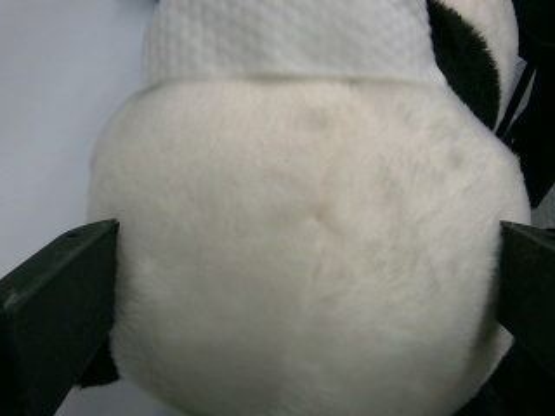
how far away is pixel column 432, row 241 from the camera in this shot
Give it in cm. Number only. 8.2
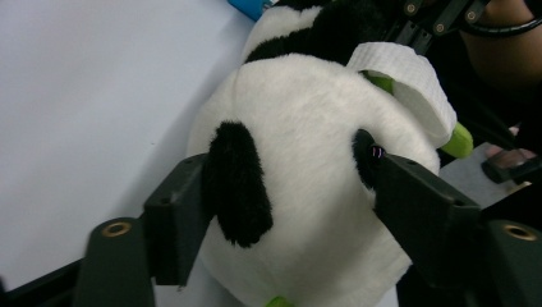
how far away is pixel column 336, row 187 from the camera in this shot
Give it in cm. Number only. 11.2
